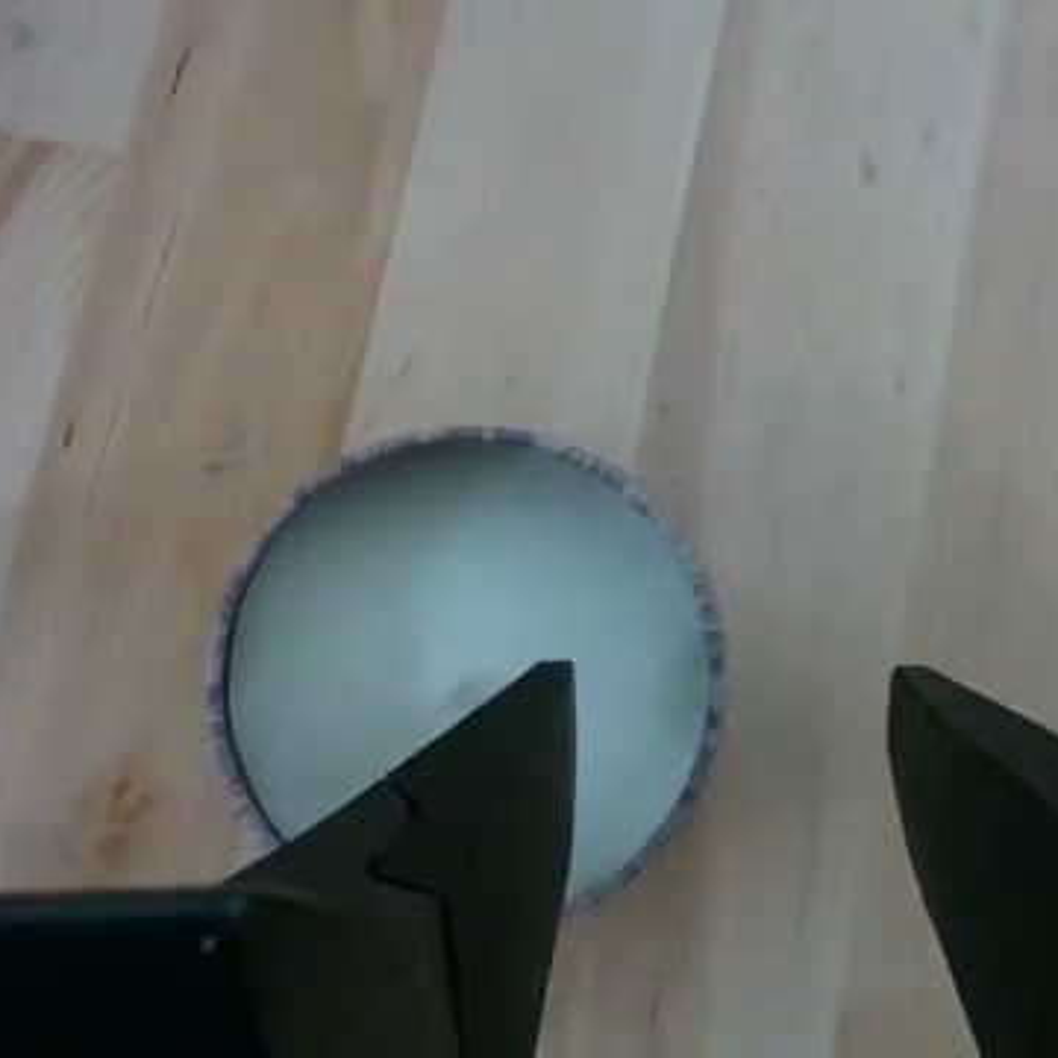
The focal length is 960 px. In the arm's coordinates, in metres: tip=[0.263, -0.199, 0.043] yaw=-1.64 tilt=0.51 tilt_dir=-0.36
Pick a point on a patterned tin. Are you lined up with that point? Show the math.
Patterned tin: at (462, 653)
Going straight down, the gripper lands at: (686, 695)
Error right in the picture: about -0.032 m
Error up in the picture: about 0.006 m
Picture right, in the arm's axes = (cos(yaw), sin(yaw)) = (cos(-1.64), sin(-1.64)) = (-0.069, -0.998)
Picture up, in the arm's axes = (-sin(yaw), cos(yaw)) = (0.998, -0.069)
Move = error right * picture right + error up * picture up = -0.032 * (-0.069, -0.998) + 0.006 * (0.998, -0.069) = (0.008, 0.032) m
Target = tip + move = (0.263, -0.199) + (0.008, 0.032) = (0.271, -0.167) m
Distance to move = sqrt(0.008^2 + 0.032^2) = 0.033 m
Lined up (within 0.02 m)? 0.033 >= 0.02, so no
